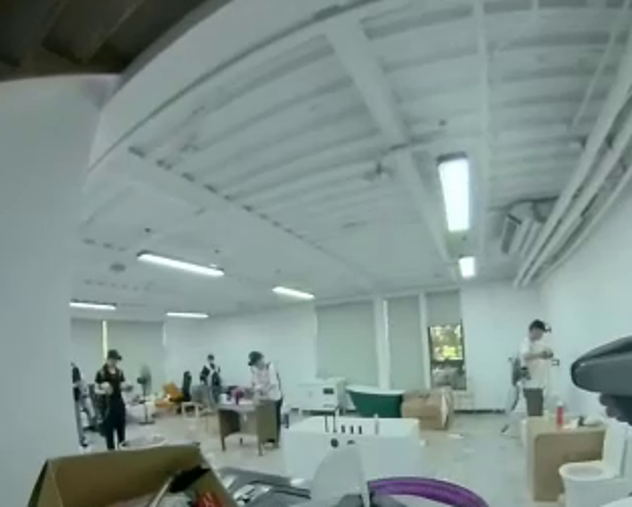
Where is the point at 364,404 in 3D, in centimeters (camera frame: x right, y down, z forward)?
(81.3, 258.8, 475.3)

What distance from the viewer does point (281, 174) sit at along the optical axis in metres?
2.60

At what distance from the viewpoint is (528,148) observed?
2.03 meters

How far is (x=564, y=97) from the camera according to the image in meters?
1.51

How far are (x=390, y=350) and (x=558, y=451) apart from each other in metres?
3.31

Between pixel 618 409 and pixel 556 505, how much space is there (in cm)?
279.4

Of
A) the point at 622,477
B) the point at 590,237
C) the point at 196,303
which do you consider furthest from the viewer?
the point at 196,303

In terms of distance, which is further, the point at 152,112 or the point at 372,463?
the point at 372,463

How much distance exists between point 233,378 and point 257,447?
1434 mm

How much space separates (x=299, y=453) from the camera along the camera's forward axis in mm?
2856

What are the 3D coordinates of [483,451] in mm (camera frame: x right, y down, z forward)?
(2092, 2380, 2889)

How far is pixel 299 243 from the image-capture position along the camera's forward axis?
3.87 m

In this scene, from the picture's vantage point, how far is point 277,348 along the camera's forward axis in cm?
512.3

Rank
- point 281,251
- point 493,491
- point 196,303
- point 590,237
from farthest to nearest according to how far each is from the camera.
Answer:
point 196,303
point 281,251
point 590,237
point 493,491

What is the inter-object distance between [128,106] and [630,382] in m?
1.95

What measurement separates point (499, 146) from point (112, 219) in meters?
3.54

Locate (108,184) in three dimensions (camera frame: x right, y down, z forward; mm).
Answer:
(-1725, -648, 2440)

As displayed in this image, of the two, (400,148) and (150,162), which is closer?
(400,148)

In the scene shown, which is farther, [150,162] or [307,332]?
[307,332]

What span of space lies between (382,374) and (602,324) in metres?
3.36

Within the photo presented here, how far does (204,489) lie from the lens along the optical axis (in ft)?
2.63

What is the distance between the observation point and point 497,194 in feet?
8.96

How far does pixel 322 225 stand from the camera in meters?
3.49
